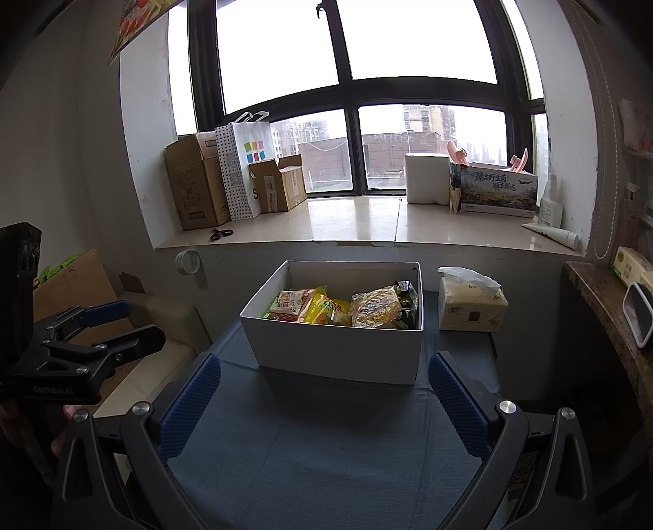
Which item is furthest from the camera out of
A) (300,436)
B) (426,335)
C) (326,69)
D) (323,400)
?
(326,69)

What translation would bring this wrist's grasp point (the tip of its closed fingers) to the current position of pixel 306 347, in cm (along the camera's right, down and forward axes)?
(-2.5, 6.4, 25.1)

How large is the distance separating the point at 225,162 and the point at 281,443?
3.064ft

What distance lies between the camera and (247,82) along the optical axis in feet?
3.044

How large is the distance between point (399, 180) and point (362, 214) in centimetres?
38.8

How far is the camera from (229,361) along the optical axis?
0.464 meters

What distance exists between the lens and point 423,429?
29.1 cm

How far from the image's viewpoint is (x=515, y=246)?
0.465 meters

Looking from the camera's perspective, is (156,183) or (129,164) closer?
(129,164)

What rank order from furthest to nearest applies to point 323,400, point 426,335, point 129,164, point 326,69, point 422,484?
1. point 326,69
2. point 129,164
3. point 426,335
4. point 323,400
5. point 422,484

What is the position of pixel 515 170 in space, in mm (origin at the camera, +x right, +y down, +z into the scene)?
(672, -390, 612)

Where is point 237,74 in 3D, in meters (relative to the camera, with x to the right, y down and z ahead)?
(-0.434, -1.073, 0.907)

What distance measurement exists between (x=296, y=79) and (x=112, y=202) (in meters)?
1.017

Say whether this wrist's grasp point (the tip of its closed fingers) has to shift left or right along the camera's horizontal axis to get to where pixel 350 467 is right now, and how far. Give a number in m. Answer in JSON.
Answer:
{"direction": "right", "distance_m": 0.037}

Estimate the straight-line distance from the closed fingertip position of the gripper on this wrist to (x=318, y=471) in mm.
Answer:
252

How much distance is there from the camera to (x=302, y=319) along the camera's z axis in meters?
0.432

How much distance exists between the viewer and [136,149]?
680mm

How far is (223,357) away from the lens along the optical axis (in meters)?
0.475

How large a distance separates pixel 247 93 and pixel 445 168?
101.0cm

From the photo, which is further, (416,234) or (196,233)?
(196,233)

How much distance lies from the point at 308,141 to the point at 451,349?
40.61 inches

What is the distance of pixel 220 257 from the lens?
0.745 m

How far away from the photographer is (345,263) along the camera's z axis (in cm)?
51.7

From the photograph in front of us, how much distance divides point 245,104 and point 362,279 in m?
1.120

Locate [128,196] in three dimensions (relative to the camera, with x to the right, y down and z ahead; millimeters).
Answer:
(-788, -350, 758)

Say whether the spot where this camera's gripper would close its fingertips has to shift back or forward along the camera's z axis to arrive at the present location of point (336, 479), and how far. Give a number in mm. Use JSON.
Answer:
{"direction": "forward", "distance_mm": 120}

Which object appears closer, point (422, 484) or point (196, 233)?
point (422, 484)
